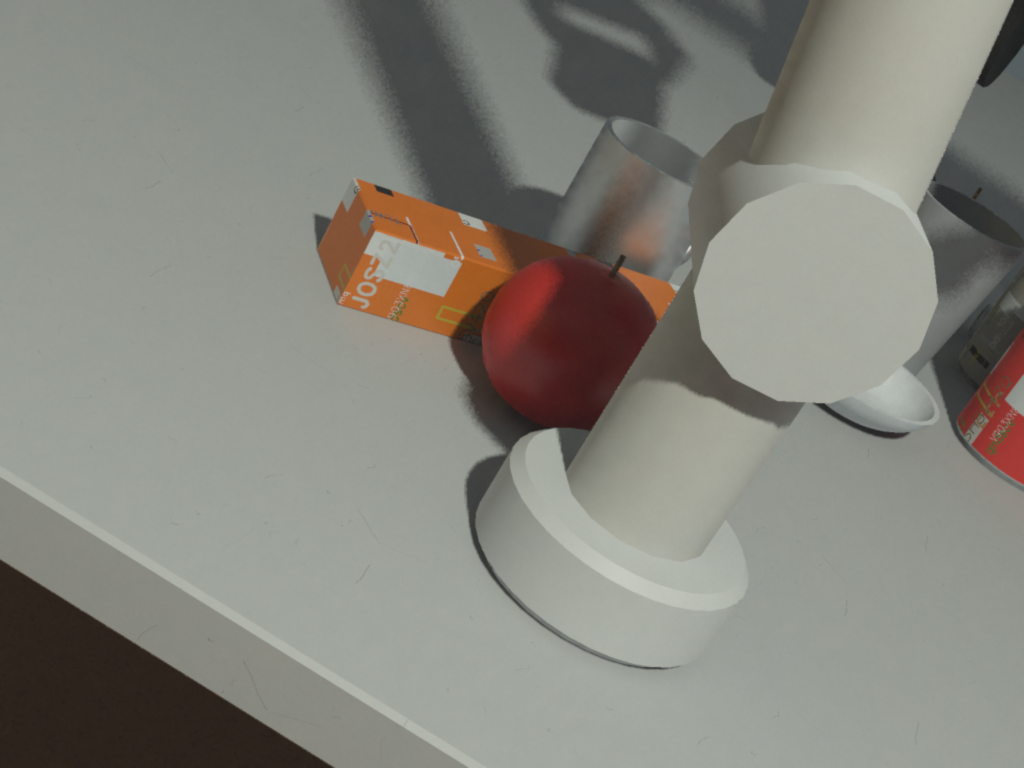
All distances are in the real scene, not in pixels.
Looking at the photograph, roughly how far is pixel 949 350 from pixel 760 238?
590mm

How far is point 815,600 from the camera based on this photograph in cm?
68.5

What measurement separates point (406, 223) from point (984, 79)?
665 mm

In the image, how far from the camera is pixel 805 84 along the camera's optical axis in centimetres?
51.0

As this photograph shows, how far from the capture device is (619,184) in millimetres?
783

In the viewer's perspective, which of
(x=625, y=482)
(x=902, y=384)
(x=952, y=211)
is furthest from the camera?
(x=952, y=211)

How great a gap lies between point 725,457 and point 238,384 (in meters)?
0.179

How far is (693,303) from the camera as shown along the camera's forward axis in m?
0.547

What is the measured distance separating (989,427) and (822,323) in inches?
16.82

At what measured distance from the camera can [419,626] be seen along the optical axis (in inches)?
21.11

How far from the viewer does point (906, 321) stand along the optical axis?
0.515m

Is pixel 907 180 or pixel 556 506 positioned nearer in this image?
pixel 907 180

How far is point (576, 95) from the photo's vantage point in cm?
112.9

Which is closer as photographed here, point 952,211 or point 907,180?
point 907,180

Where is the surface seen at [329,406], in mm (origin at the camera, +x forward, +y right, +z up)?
(624, -68, -8)

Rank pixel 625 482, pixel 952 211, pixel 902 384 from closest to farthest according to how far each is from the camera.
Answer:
pixel 625 482, pixel 902 384, pixel 952 211

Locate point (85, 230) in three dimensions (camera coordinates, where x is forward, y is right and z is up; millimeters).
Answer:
(645, -165, 59)

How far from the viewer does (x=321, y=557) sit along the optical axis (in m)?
0.541

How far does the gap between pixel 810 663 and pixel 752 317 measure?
0.181m

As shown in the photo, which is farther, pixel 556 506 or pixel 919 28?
pixel 556 506

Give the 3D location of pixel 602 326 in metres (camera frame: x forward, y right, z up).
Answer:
(0.657, 0.036, 0.023)

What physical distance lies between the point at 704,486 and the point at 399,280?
0.634 ft

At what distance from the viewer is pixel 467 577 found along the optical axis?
1.881ft
